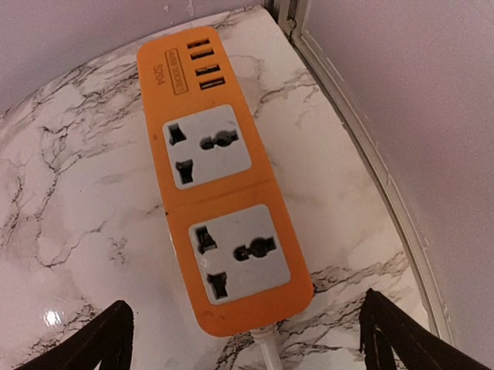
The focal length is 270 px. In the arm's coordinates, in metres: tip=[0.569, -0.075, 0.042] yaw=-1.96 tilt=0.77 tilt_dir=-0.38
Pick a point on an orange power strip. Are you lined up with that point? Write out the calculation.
Orange power strip: pixel (245, 275)
Going straight down, the gripper lands at: (243, 317)
Gap right in the image ≈ 0.001 m
Gap up in the image ≈ 0.017 m
Image right, in the arm's axes = (cos(yaw), sin(yaw)) = (cos(-1.96), sin(-1.96)) = (-0.379, -0.925)
Image up, in the arm's axes = (-sin(yaw), cos(yaw)) = (0.925, -0.379)
Move = gap right × image right + gap up × image up = 0.001 × (-0.379, -0.925) + 0.017 × (0.925, -0.379) = (0.015, -0.007) m
New position = tip + move = (0.569, -0.075) + (0.015, -0.007) = (0.584, -0.082) m
Length of the move = √(0.015² + (-0.007)²) = 0.017 m
Lined up (within 0.02 m)? 0.017 < 0.02, so yes
